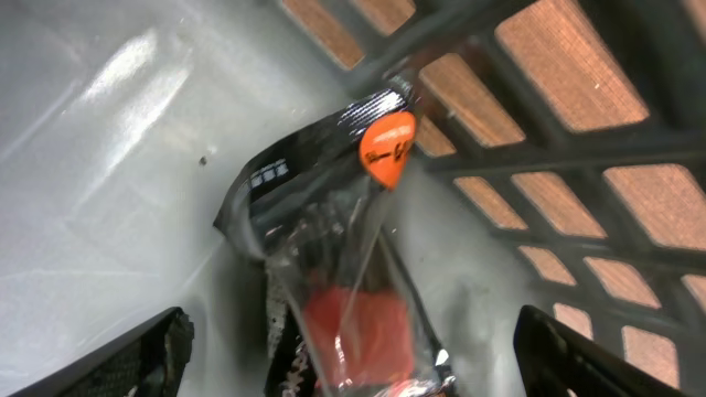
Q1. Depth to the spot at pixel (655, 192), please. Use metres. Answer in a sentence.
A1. Measured from the camera, the spot at pixel (655, 192) is 0.066 metres away.

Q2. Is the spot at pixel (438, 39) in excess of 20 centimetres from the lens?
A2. No

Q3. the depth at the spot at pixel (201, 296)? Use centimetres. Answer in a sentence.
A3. In camera coordinates, the spot at pixel (201, 296) has a depth of 11.1 centimetres.

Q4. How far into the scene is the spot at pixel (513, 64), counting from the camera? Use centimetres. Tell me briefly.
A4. The depth of the spot at pixel (513, 64) is 6.3 centimetres.

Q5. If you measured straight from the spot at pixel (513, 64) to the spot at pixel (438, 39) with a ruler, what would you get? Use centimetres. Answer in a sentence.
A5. The distance of the spot at pixel (513, 64) from the spot at pixel (438, 39) is about 1.5 centimetres.

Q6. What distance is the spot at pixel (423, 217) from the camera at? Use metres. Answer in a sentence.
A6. Seen from the camera, the spot at pixel (423, 217) lies at a depth of 0.132 metres.

